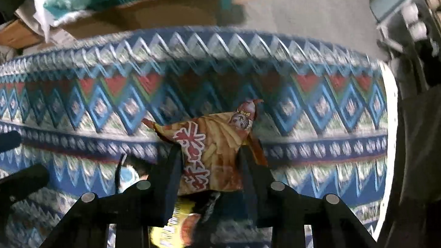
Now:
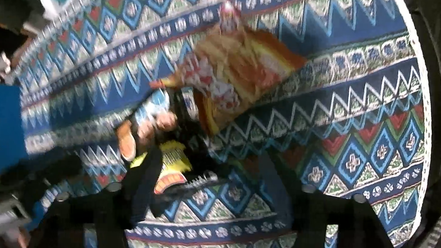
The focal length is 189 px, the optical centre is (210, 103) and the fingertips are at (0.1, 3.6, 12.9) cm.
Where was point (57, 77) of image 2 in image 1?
[33, 126]
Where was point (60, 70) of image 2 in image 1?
[37, 122]
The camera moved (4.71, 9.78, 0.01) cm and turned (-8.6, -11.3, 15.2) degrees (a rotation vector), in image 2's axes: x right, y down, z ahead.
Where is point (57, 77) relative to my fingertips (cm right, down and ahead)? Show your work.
In image 1: (33, 126)
Lens distortion: too large to triangulate
Depth ≈ 21.2 cm
Right of the camera ≈ -23.1 cm
Down from the camera ≈ -3.9 cm
From the fingertips = (right, down, depth) - fingertips = (-23.1, -3.9, 21.2) - (0.1, 3.6, 12.9) = (-23.2, -7.5, 8.3) cm
Between the fingers? no
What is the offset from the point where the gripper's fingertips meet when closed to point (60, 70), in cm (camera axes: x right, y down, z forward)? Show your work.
In image 1: (37, 122)
Lens distortion: too large to triangulate
Depth ≈ 21.0 cm
Right of the camera ≈ -22.2 cm
Down from the camera ≈ -4.9 cm
From the fingertips = (right, down, depth) - fingertips = (-22.2, -4.9, 21.0) - (0.1, 3.6, 12.9) = (-22.3, -8.5, 8.1) cm
Between the fingers? no
